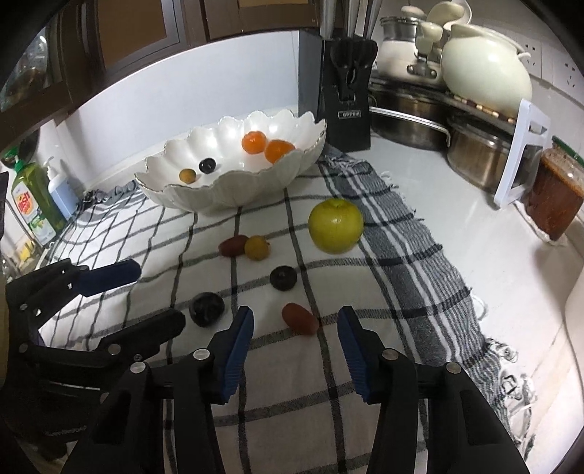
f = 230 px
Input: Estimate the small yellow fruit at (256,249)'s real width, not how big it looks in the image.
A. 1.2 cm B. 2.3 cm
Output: B
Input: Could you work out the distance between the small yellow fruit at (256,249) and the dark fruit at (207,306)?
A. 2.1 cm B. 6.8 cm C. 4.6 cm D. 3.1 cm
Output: B
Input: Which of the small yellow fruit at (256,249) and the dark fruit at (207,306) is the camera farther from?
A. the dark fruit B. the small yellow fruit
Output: B
